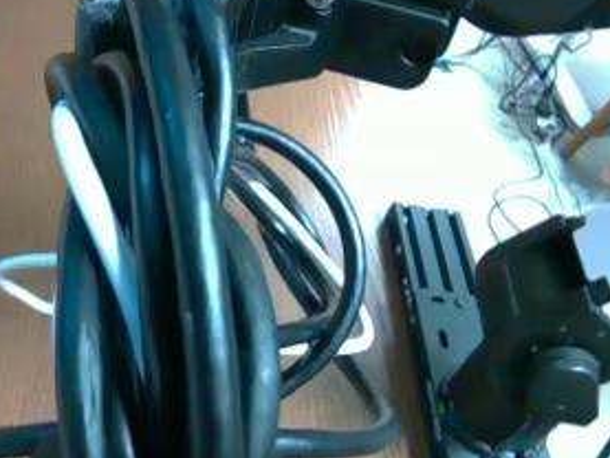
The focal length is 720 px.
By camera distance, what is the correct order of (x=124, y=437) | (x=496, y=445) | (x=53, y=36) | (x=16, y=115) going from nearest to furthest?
(x=124, y=437) < (x=496, y=445) < (x=16, y=115) < (x=53, y=36)

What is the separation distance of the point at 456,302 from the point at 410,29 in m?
0.412

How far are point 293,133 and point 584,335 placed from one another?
37.0 cm

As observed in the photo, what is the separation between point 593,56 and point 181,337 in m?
2.976

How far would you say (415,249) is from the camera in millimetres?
603

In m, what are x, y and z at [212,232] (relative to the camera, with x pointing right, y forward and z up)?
(-0.010, 0.074, 0.000)

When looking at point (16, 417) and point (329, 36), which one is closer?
point (329, 36)

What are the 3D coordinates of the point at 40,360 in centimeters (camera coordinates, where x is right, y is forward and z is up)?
(-17.4, 45.1, -8.7)

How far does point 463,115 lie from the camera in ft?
8.282

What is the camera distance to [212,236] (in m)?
0.074

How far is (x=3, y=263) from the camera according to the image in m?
0.474

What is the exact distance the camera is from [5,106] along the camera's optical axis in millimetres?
608

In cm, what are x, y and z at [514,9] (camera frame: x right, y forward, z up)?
(6.2, 23.5, 6.7)

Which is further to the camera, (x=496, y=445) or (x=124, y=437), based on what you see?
(x=496, y=445)

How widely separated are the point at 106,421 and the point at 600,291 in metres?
0.350

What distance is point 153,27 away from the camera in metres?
0.086

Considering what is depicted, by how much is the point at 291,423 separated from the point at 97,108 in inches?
16.59

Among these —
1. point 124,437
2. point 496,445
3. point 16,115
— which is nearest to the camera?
point 124,437

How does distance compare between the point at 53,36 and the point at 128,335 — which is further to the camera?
the point at 53,36

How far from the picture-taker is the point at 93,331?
2.93 inches

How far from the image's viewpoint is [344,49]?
0.179 meters

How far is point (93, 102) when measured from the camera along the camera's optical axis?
0.280 ft
